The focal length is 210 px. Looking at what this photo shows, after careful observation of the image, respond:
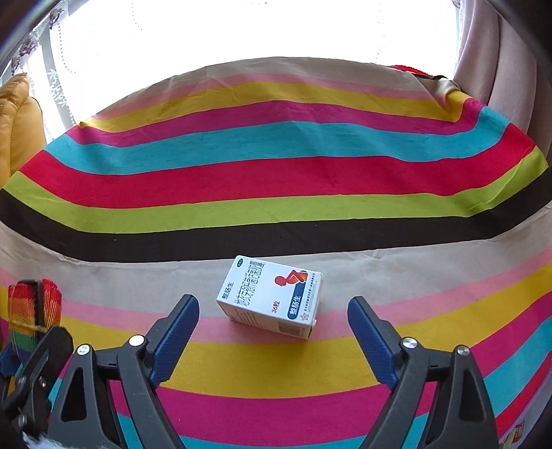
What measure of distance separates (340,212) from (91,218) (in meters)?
0.35

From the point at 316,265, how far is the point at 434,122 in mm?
382

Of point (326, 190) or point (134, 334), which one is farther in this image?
point (326, 190)

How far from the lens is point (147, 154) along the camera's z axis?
0.935ft

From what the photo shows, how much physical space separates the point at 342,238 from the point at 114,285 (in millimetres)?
259

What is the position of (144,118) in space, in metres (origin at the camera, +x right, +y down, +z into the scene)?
(-0.236, -0.220, 0.293)

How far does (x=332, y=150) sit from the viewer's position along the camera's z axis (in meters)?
0.28

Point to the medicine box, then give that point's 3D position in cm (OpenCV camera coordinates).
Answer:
[273, 297], at (0.1, 3.8, 13.5)

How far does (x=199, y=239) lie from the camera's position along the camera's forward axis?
224 millimetres

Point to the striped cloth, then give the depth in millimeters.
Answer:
[276,180], 267 millimeters

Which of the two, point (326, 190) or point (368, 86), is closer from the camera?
point (326, 190)

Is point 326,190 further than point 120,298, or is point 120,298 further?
point 326,190

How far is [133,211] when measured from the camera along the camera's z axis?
250 millimetres

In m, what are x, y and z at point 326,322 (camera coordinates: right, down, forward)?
(0.044, 0.068, 0.158)

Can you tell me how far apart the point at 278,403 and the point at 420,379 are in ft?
0.37

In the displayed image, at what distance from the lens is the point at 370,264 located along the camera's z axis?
189 mm

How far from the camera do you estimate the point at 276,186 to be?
263mm

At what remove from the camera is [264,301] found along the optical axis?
134mm

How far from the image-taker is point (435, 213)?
22.3 centimetres
